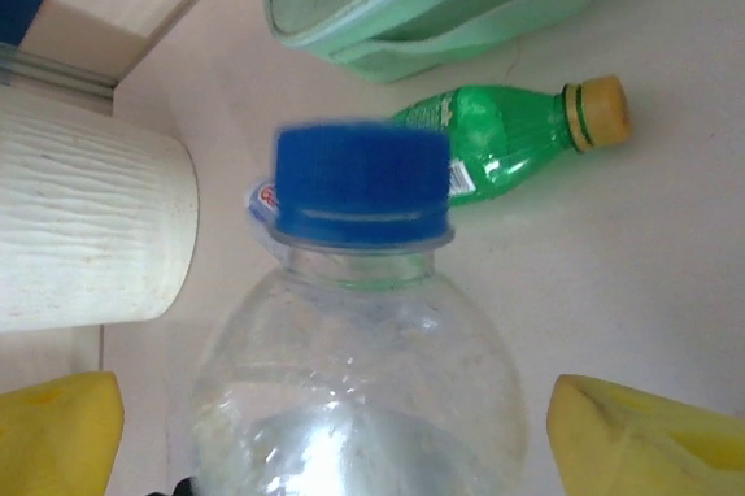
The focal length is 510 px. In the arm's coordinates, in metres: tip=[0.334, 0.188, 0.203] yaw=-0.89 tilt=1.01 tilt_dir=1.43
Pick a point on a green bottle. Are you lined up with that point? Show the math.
Green bottle: at (508, 131)
Going straight down, the gripper lands at: (654, 354)
Offset right in the image ≈ -0.036 m
Offset up in the image ≈ 0.099 m
Image right, in the arm's axes = (cos(yaw), sin(yaw)) = (cos(-0.89), sin(-0.89)) = (0.629, -0.777)
Image up, in the arm's axes = (-sin(yaw), cos(yaw)) = (0.777, 0.629)
Move = offset right * image right + offset up * image up = -0.036 * (0.629, -0.777) + 0.099 * (0.777, 0.629) = (0.054, 0.090) m
Target = tip + move = (0.334, 0.188) + (0.054, 0.090) = (0.388, 0.278) m
Distance to move = sqrt(0.054^2 + 0.090^2) = 0.105 m
Lined up (within 0.02 m)? 0.105 >= 0.02, so no
